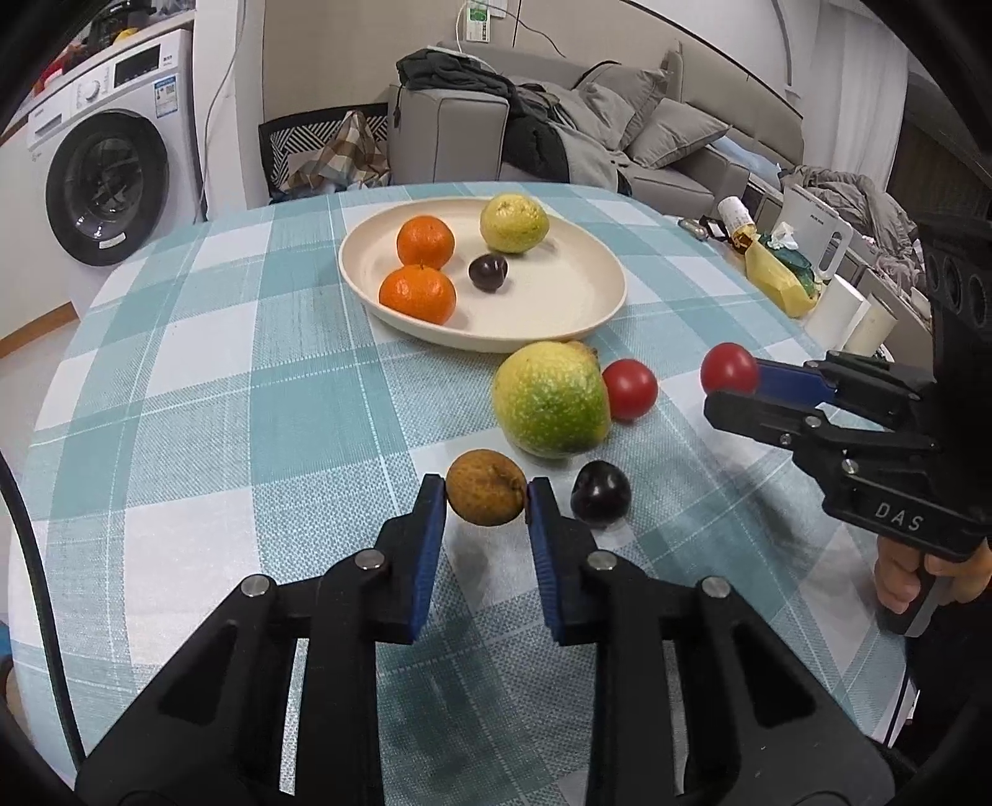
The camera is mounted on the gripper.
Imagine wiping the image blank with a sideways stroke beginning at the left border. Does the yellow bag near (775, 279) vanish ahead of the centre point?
No.

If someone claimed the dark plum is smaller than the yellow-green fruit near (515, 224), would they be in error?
No.

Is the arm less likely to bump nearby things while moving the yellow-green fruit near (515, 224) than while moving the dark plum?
No.

